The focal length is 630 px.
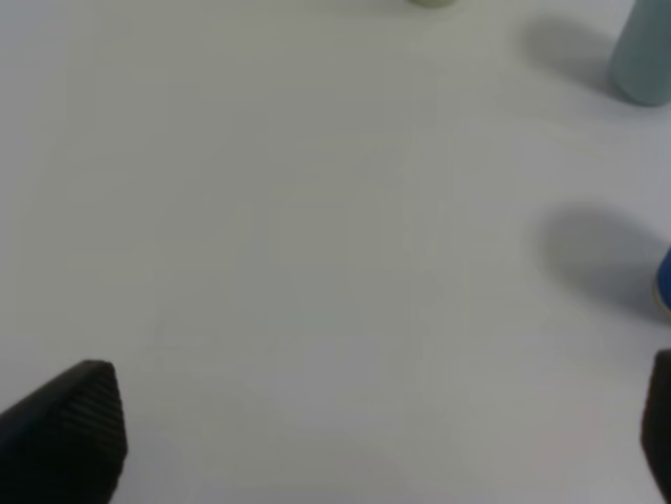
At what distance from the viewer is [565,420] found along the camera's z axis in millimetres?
294

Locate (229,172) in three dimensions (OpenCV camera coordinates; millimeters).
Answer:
(-66, -49, 374)

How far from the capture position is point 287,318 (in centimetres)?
31.9

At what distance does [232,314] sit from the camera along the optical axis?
320mm

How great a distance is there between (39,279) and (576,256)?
282mm

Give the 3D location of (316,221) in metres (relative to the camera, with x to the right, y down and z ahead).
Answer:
(-0.014, -0.020, 0.355)

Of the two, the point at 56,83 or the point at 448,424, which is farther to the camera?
the point at 56,83

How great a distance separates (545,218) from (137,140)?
24.5 cm

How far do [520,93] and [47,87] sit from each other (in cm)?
30.6

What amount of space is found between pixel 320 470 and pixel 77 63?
314 mm

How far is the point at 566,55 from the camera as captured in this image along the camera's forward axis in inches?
17.45

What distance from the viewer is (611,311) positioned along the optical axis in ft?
1.076

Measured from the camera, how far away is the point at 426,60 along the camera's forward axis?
0.436m

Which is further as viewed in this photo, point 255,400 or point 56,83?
point 56,83

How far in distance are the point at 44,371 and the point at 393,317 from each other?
0.551 ft

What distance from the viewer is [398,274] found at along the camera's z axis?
0.336 m

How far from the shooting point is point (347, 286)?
33.1 cm

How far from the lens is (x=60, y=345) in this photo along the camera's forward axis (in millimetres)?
307

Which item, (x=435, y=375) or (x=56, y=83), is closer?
(x=435, y=375)

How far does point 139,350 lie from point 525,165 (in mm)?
242

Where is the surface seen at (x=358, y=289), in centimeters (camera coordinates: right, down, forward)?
(0.9, 1.7, 33.0)
